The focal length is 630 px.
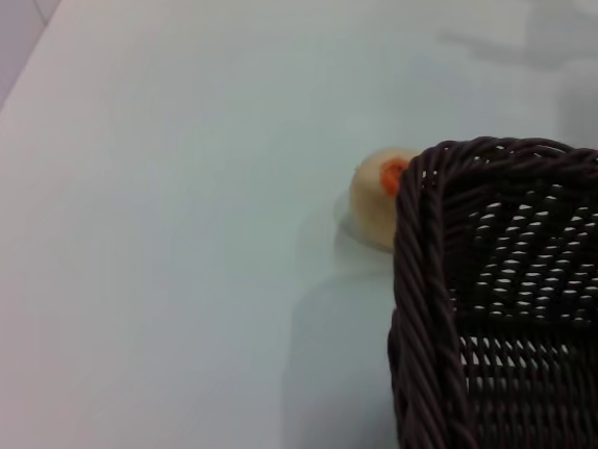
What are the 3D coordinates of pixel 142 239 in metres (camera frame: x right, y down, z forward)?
(-0.124, 0.012, 0.501)

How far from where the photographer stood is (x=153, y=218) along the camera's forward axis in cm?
51.2

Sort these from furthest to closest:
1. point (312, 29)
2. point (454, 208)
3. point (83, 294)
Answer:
point (312, 29)
point (83, 294)
point (454, 208)

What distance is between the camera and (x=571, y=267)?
410 mm

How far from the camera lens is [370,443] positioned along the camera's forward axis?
41.0 cm

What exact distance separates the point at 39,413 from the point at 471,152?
0.321m

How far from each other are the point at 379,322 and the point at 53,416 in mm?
231

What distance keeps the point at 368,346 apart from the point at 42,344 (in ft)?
0.758

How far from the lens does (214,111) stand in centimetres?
58.0

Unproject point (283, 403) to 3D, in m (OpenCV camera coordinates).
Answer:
(-0.010, 0.120, 0.424)

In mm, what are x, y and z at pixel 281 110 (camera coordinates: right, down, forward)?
(-16, -104, 579)

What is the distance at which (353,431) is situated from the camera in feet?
1.359

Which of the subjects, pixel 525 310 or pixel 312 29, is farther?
pixel 312 29

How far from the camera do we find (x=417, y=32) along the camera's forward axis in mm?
635

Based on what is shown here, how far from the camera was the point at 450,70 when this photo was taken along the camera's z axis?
60.3 centimetres

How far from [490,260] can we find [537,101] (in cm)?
23.4

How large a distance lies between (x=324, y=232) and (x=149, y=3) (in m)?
0.350

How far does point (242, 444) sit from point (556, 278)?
0.228 m

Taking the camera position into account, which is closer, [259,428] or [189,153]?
[259,428]

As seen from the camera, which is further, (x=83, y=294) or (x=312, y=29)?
(x=312, y=29)

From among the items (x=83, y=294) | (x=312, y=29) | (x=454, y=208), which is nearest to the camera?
(x=454, y=208)

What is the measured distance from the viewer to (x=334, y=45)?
24.75 inches

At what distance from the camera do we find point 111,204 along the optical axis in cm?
52.1
